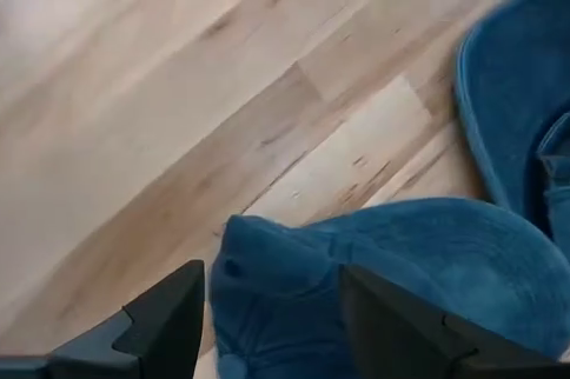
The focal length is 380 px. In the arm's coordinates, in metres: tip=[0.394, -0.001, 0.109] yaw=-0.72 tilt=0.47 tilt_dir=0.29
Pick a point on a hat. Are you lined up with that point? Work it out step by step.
Hat: pixel (449, 246)
Going straight down, the gripper lands at: (221, 262)
Error right in the picture: about 0.122 m
Error up in the picture: about 0.007 m
Picture right, in the arm's axes = (cos(yaw), sin(yaw)) = (cos(-0.72), sin(-0.72)) = (0.752, -0.659)
Picture up, in the arm's axes = (-sin(yaw), cos(yaw)) = (0.659, 0.752)
Move = error right * picture right + error up * picture up = 0.122 * (0.752, -0.659) + 0.007 * (0.659, 0.752) = (0.096, -0.075) m
Target = tip + move = (0.394, -0.001) + (0.096, -0.075) = (0.490, -0.076) m
Distance to move = sqrt(0.096^2 + (-0.075)^2) = 0.122 m
Lined up (within 0.02 m)? 0.122 >= 0.02, so no
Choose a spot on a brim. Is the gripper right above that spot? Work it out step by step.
Brim: pixel (538, 58)
Going straight down, the gripper lands at: (221, 262)
Error right in the picture: about 0.199 m
Error up in the picture: about 0.122 m
Picture right, in the arm's axes = (cos(yaw), sin(yaw)) = (cos(-0.72), sin(-0.72)) = (0.752, -0.659)
Picture up, in the arm's axes = (-sin(yaw), cos(yaw)) = (0.659, 0.752)
Move = error right * picture right + error up * picture up = 0.199 * (0.752, -0.659) + 0.122 * (0.659, 0.752) = (0.230, -0.039) m
Target = tip + move = (0.394, -0.001) + (0.230, -0.039) = (0.624, -0.040) m
Distance to move = sqrt(0.230^2 + (-0.039)^2) = 0.233 m
Lined up (within 0.02 m)? 0.233 >= 0.02, so no
